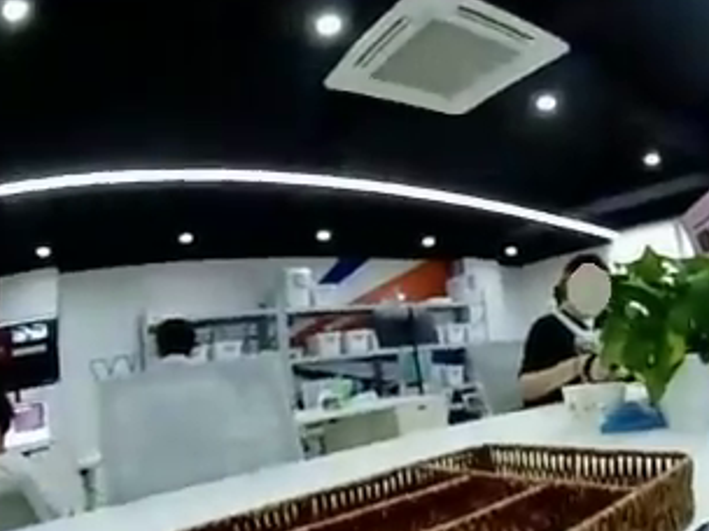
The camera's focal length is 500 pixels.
In this photo, of point (x=509, y=369) and the potted plant at (x=693, y=310), the one closer to the camera is the potted plant at (x=693, y=310).
In this photo, of point (x=460, y=12) and point (x=546, y=511), the one closer to the camera is point (x=546, y=511).
In this photo, of point (x=467, y=529) and point (x=481, y=75), the one closer to the camera is point (x=467, y=529).
The camera sees point (x=411, y=82) at a depth of 2.33 m.
The distance from the camera to point (x=476, y=43) is 2.03 m.
